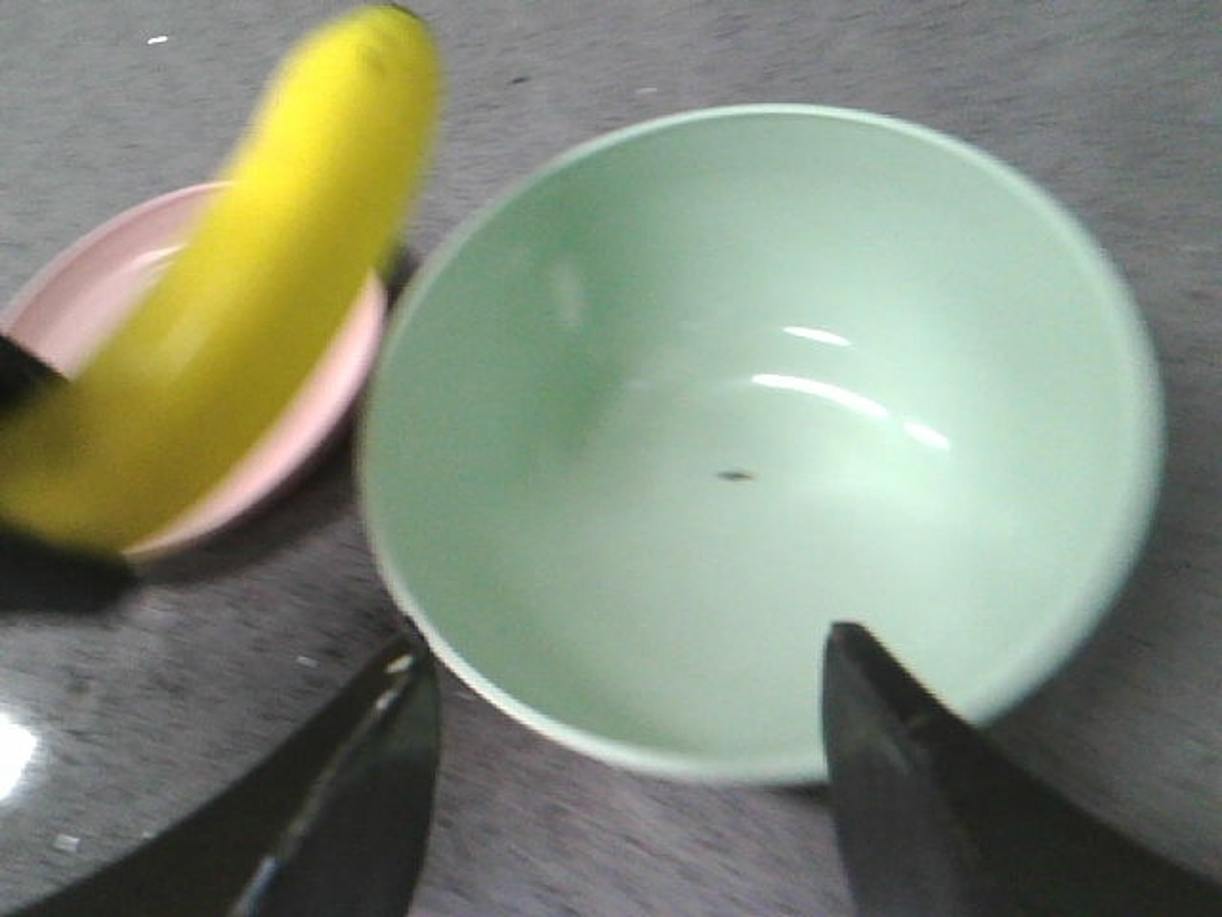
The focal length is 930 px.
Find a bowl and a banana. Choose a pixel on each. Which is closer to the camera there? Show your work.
Bowl: at (766, 373), depth ≈ 33.0 cm
Banana: at (121, 447), depth ≈ 20.4 cm
Depths: 20.4 < 33.0
Closer: banana
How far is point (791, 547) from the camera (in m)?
0.300
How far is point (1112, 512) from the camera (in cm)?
19.8
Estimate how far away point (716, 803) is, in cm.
27.2
